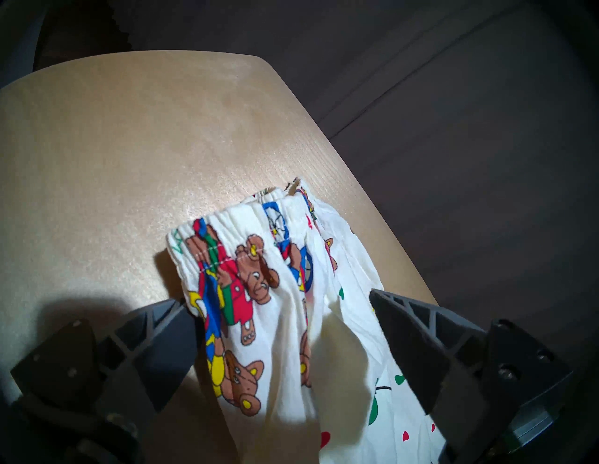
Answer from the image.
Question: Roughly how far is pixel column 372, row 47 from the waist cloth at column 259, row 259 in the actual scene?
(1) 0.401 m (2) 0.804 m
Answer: 2

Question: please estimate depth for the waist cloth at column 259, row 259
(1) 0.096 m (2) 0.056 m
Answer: 1

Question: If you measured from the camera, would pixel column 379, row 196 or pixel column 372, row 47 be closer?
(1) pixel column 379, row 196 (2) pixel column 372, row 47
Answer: 2

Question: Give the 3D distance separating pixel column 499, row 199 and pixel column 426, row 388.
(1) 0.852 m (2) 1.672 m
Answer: 1

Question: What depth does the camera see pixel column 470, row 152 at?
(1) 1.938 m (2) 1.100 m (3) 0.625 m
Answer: 3

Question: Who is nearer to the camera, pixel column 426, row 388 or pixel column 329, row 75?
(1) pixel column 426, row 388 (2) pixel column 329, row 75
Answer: 1

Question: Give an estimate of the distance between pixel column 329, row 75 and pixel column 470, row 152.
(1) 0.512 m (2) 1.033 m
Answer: 1

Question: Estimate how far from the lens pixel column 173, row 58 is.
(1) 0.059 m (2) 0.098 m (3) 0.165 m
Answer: 3

